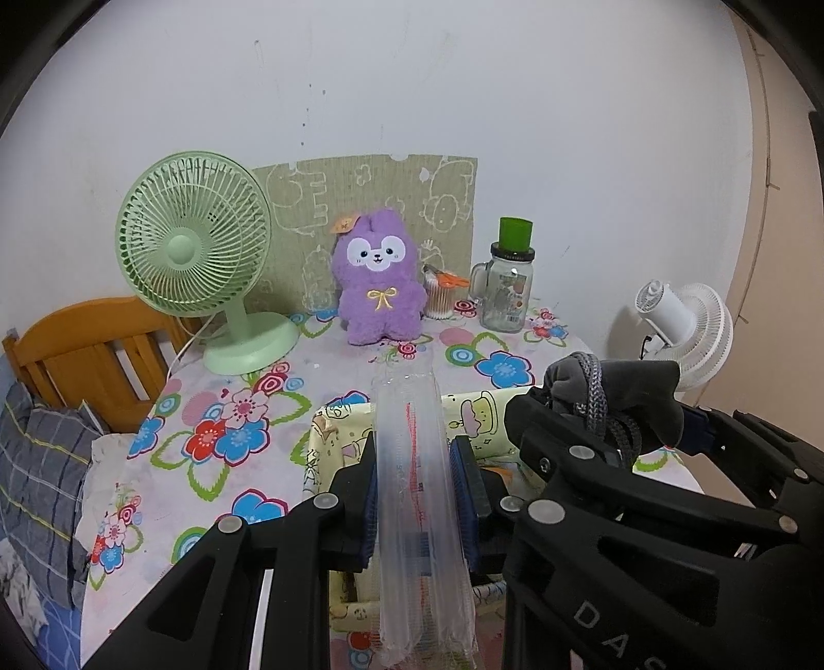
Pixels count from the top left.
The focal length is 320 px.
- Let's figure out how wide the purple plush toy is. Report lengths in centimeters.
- Maybe 12 centimetres.
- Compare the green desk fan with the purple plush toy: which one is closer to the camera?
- Pretty sure it's the green desk fan.
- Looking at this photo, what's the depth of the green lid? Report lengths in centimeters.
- That's 43 centimetres.
